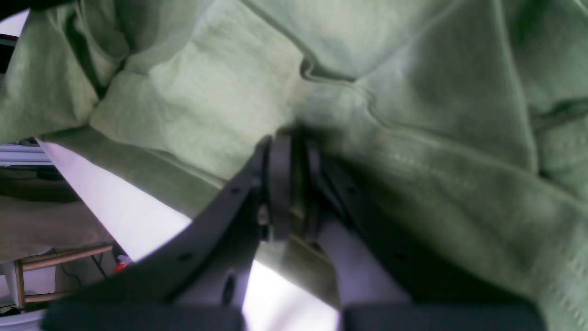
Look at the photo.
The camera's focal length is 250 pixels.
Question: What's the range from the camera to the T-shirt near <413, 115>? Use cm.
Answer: 9.7

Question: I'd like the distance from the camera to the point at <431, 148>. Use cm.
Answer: 9.0

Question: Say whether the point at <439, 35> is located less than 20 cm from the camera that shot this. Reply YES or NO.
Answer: YES

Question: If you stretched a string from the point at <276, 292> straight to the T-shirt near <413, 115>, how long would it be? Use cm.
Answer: 11.5

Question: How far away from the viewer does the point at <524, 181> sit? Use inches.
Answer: 3.1

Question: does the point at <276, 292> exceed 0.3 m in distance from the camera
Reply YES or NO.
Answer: NO

